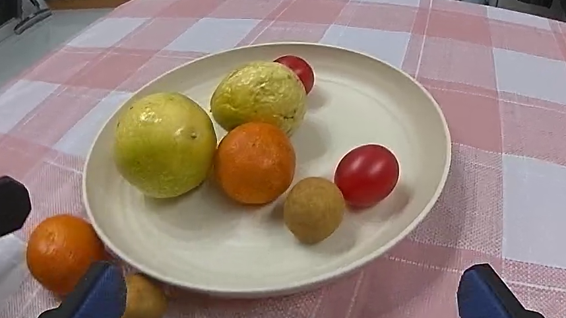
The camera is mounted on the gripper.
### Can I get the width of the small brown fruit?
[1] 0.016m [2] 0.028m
[2]

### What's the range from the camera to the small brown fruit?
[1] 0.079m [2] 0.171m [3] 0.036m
[2]

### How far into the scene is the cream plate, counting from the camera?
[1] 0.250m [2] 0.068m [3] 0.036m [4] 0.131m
[1]

